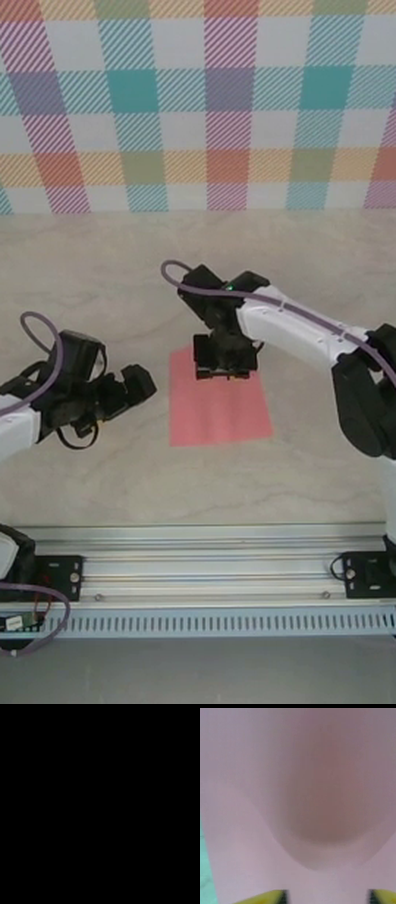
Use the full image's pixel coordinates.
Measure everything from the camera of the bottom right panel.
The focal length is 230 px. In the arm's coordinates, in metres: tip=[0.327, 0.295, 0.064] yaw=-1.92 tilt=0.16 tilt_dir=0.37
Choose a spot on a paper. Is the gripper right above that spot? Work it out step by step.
Paper: pixel (333, 753)
Going straight down, the gripper lands at: (336, 844)
Gap right in the picture ≈ -0.001 m
Gap up in the picture ≈ 0.056 m
Picture right, in the arm's axes = (cos(yaw), sin(yaw)) = (cos(-1.92), sin(-1.92)) = (-0.342, -0.940)
Picture up, in the arm's axes = (-sin(yaw), cos(yaw)) = (0.940, -0.342)
Move = gap right × picture right + gap up × picture up = -0.001 × (-0.342, -0.940) + 0.056 × (0.940, -0.342) = (0.053, -0.018) m
Target = tip + move = (0.327, 0.295) + (0.053, -0.018) = (0.380, 0.277) m
Distance to move = √(0.053² + (-0.018)²) = 0.056 m
Lined up (within 0.02 m)? 0.056 ≥ 0.02, so no
